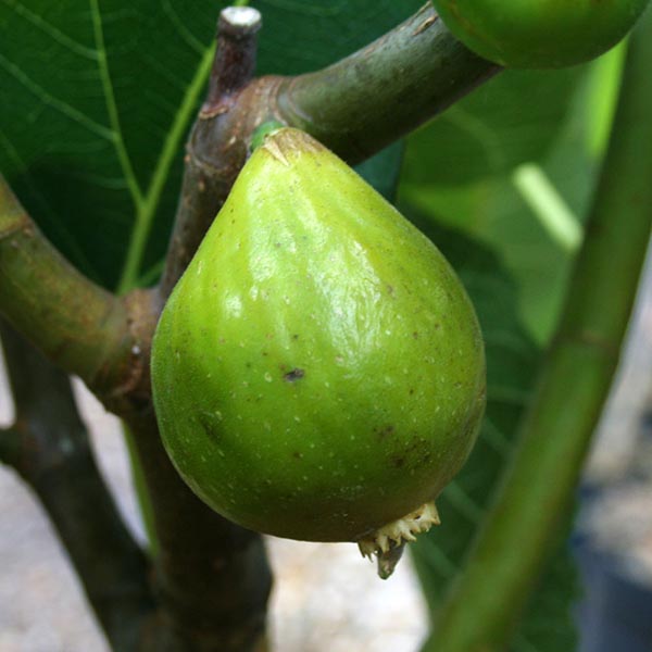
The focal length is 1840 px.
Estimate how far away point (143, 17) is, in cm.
28.4
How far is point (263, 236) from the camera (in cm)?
22.1
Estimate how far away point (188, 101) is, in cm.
29.3
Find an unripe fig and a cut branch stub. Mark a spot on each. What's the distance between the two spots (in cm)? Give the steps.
Unripe fig: pixel (318, 356), depth ≈ 21.4 cm
Cut branch stub: pixel (232, 58), depth ≈ 24.0 cm
Difference in the image plane ≈ 4.0 cm
Depth difference = 24.0 − 21.4 = 2.6 cm
Distance = √(difference in the image plane² + depth difference²) = √(4.0² + 2.6²) = 4.8 cm
